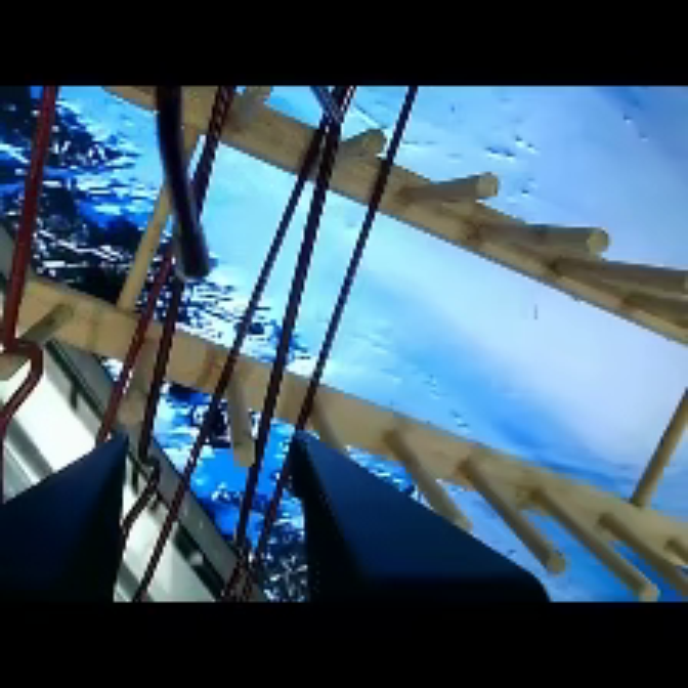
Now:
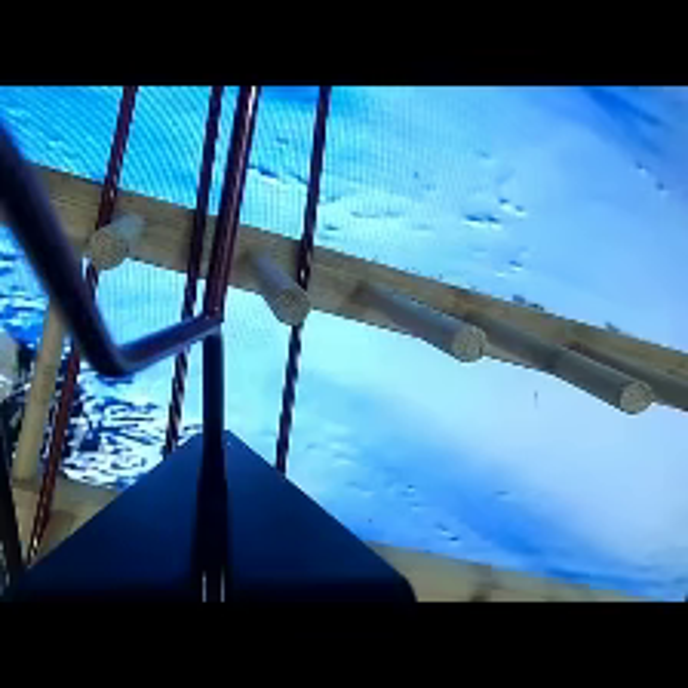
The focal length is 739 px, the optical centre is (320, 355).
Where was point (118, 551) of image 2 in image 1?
on the gripper
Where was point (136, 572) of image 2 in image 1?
on the gripper
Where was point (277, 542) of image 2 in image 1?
on the gripper
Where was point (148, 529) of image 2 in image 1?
on the gripper
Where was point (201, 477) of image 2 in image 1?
on the gripper
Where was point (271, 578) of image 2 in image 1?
on the gripper
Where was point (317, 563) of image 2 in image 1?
on the gripper
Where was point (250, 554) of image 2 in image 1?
on the gripper
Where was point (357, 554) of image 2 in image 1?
on the gripper
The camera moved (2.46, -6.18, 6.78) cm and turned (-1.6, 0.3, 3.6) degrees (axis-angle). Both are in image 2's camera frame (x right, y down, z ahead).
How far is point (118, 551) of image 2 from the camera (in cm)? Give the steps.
Same point in image 1: it moves with the camera, so can't triangulate
Depth by eye ≈ 10.5 cm
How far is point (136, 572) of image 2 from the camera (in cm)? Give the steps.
Same point in image 1: it moves with the camera, so can't triangulate
Depth by eye ≈ 9.9 cm
